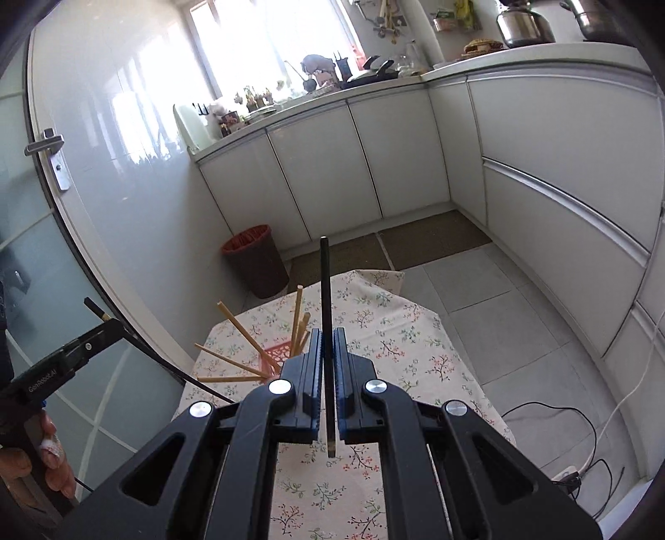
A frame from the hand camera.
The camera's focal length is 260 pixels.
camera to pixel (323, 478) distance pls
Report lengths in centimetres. 30.1
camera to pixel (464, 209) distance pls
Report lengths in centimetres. 117.9
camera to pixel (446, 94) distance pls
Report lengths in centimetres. 79.1
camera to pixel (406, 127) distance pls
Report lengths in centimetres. 104.5
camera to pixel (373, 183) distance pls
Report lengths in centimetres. 121.8
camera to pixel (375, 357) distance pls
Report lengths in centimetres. 46.6
